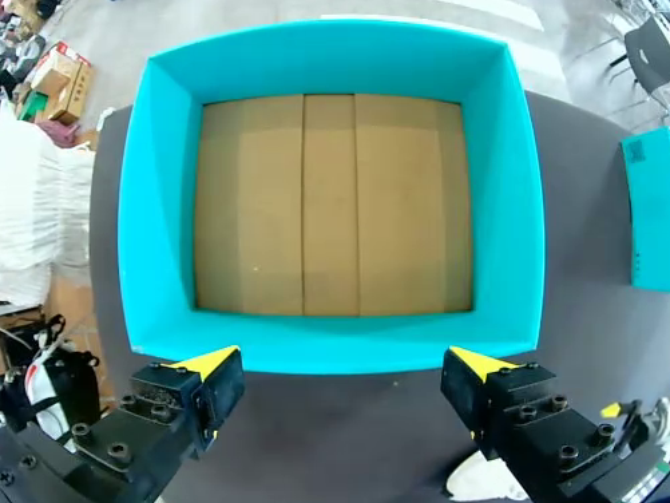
Query: What depth would a depth sensor at the camera report for the surface at (205, 201)? (in mm)
Result: 337
Query: distance from camera to the surface at (234, 450)? (in mm)
Result: 352
Query: For the surface at (435, 269) and the surface at (257, 46), whose distance to the camera is larger?
Result: surface at (435, 269)
Query: i need the depth for the surface at (352, 113)
(in mm)
Result: 326
